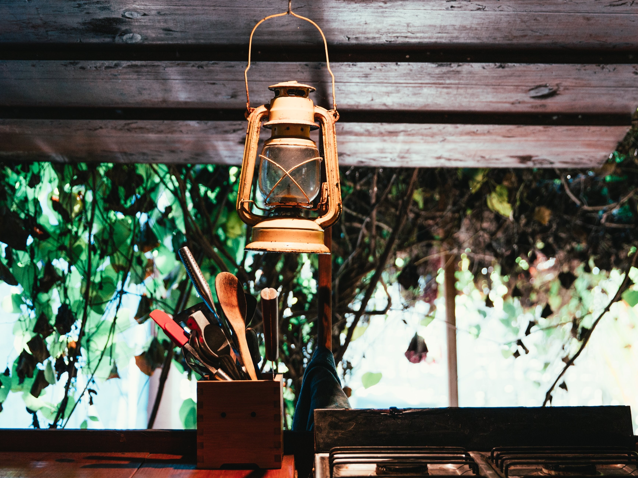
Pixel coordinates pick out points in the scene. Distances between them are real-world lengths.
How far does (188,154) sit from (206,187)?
0.64 meters

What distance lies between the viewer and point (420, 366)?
311cm

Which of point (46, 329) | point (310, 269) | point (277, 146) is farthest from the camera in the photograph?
point (310, 269)

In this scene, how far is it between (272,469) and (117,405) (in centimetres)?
173

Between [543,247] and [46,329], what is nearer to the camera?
[46,329]

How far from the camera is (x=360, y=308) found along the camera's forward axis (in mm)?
2798

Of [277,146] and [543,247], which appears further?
[543,247]

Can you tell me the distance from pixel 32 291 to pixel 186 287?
59cm

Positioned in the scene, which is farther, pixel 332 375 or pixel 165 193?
pixel 165 193

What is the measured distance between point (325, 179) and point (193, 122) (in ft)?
2.16

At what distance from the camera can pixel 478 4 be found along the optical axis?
143 cm

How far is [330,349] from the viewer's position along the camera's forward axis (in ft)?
6.16

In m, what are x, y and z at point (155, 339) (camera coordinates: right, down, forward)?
(-0.66, 0.41, 2.66)

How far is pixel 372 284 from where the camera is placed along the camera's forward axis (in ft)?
9.10

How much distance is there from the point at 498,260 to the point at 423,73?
1.58 meters

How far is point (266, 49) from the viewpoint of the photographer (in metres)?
1.59

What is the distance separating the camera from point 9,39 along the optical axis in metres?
1.53

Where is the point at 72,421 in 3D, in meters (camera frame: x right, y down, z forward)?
(-1.02, 0.75, 2.69)

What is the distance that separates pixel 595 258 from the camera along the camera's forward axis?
10.1 feet

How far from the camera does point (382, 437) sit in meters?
1.33

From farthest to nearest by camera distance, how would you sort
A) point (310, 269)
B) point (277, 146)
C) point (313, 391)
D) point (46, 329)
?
point (310, 269) > point (46, 329) > point (313, 391) > point (277, 146)

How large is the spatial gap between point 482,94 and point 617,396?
82.0 inches

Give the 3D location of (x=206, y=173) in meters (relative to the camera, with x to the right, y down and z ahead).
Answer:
(-0.46, -0.27, 2.66)
